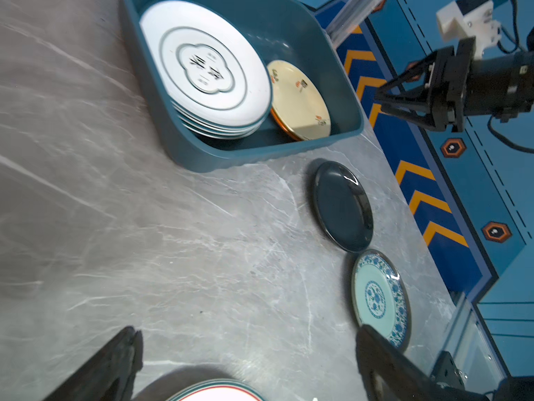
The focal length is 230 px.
Question: Moving the cream plate at (299,107) horizontally to reach the teal plate at (380,303): right or left?
[1] left
[2] right
Answer: [2]

Question: In the image, to move the cream plate at (299,107) to the teal plate at (380,303), is the direction down or up?
[1] up
[2] down
Answer: [2]

Question: Is a 10 cm forward movement of the gripper going to undershoot the teal plate at (380,303) with the fingertips?
[1] No
[2] Yes
Answer: [2]

